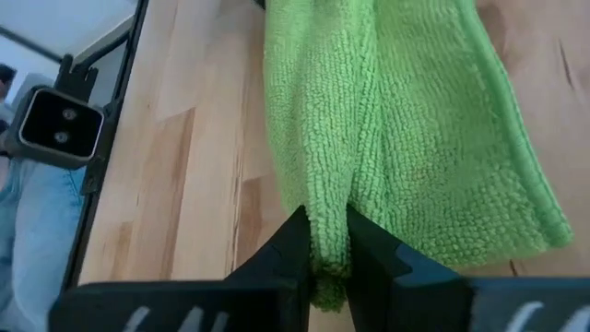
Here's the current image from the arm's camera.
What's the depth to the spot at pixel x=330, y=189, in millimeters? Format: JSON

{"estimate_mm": 98}

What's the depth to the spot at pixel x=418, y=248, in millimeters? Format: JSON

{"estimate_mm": 99}

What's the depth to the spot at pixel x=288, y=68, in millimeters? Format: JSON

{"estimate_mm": 132}

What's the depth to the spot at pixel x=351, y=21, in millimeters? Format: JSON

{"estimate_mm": 124}

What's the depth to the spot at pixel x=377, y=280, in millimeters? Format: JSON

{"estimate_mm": 68}

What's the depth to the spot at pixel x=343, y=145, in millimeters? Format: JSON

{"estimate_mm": 107}

